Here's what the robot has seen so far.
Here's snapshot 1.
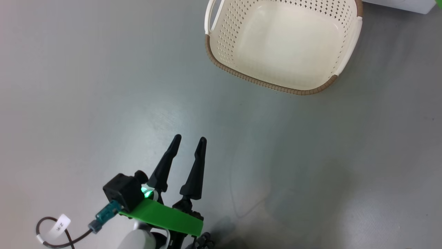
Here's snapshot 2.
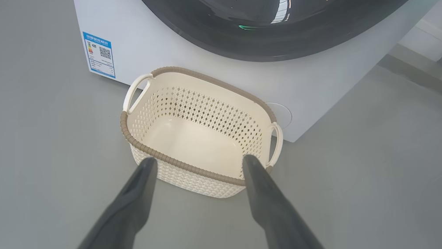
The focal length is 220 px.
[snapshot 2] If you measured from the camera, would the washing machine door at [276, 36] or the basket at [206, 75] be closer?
the washing machine door

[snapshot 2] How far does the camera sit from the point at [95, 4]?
around 378 mm

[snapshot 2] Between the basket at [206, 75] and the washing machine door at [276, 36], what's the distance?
around 176 mm

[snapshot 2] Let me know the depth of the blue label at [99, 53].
around 468 mm

